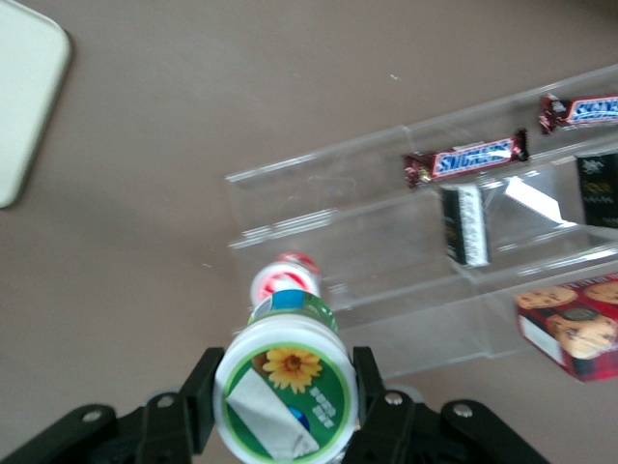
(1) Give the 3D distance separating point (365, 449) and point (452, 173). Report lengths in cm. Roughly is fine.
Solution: About 40 cm.
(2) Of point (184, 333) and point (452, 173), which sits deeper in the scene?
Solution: Point (184, 333) is the more distant one.
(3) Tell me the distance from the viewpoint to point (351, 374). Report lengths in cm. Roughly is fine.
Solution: Roughly 13 cm from the viewpoint.
